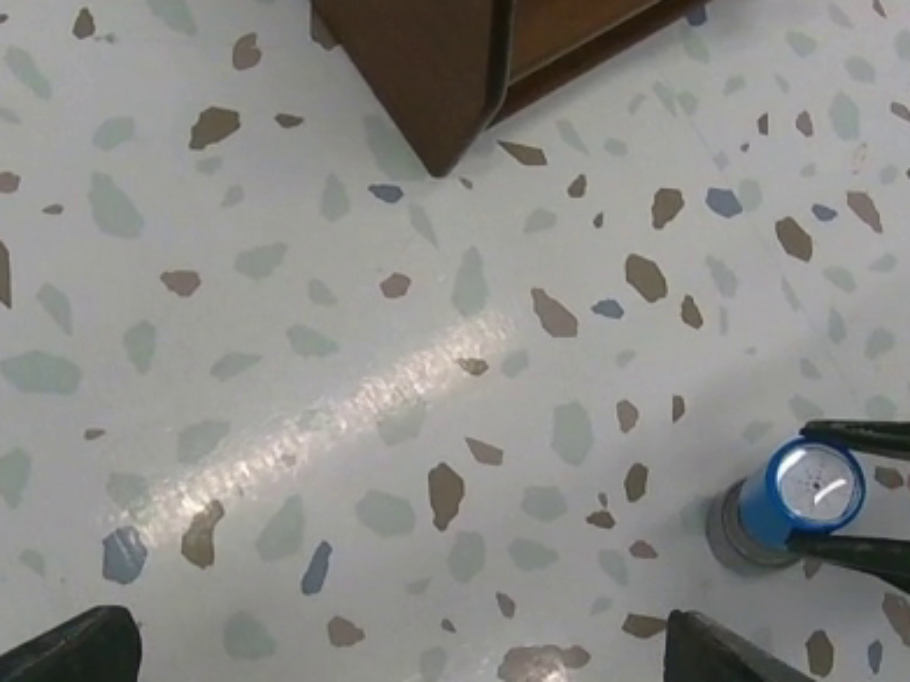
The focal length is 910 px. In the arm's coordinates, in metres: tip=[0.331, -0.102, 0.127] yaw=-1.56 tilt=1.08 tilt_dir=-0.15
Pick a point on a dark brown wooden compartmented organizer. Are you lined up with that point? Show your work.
Dark brown wooden compartmented organizer: at (466, 17)
Where the gripper would land, going straight down: (295, 649)
Offset right in the picture: about 0.031 m
Offset up in the picture: about 0.166 m
Picture right, in the arm's axes = (cos(yaw), sin(yaw)) = (cos(-1.56), sin(-1.56)) = (0.011, -1.000)
Picture up, in the arm's axes = (-sin(yaw), cos(yaw)) = (1.000, 0.011)
Move = offset right * picture right + offset up * picture up = 0.031 * (0.011, -1.000) + 0.166 * (1.000, 0.011) = (0.166, -0.029) m
Target = tip + move = (0.331, -0.102) + (0.166, -0.029) = (0.497, -0.131) m
Distance to move = sqrt(0.166^2 + (-0.029)^2) = 0.169 m
Lined up (within 0.02 m)? 0.169 >= 0.02, so no
